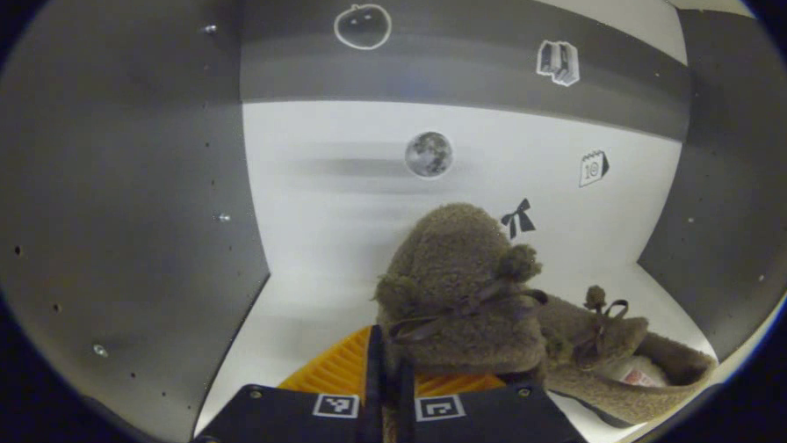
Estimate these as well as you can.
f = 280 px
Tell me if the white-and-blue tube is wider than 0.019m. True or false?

I can't answer that: there isn't a white-and-blue tube in the photo.

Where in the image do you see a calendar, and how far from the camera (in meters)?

(593, 168), 0.226m

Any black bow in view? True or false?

True.

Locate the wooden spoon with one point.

I don't see any wooden spoon in this image.

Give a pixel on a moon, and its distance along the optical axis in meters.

(429, 154), 0.229m

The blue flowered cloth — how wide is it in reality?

I can't answer that: there isn't a blue flowered cloth in the photo.

